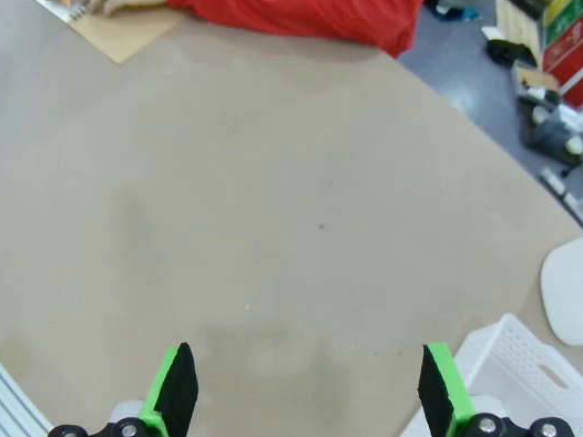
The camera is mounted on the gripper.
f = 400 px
the surface at 507,77 camera distance: 176.7 cm
distance from camera to the surface at 120,23: 47.8 cm
sensor-to-surface at 364,112 distance: 47.2 cm
straight-line distance the surface at 364,112 to the surface at 39,172: 39.3 cm
depth to the surface at 39,172: 39.9 cm
